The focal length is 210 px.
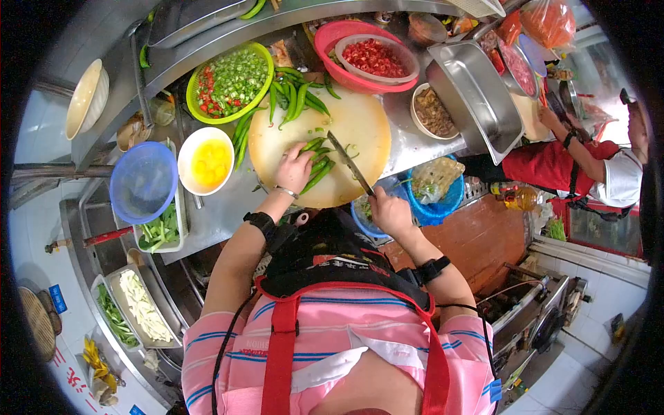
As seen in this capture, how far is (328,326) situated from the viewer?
0.212m

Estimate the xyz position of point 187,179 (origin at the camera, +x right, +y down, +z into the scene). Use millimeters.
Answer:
(-385, -83, 461)

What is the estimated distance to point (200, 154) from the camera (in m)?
0.478

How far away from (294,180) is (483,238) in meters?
1.753

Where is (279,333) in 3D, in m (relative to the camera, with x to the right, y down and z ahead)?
(-0.057, 0.128, 0.190)

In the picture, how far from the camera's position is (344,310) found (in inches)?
8.92

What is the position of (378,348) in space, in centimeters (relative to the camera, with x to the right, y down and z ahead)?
(4.4, 13.6, 17.5)

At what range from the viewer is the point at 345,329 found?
0.681ft

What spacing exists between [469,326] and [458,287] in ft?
0.339

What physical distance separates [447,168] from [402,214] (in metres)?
0.813

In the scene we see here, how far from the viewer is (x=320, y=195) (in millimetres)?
527

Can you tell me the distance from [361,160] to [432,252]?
279 millimetres

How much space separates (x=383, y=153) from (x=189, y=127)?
1.872ft

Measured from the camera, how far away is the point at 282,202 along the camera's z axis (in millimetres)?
427

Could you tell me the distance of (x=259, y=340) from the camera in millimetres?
182

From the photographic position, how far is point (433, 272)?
37.2 centimetres

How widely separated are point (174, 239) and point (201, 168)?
217 millimetres

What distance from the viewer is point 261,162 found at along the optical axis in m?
0.503
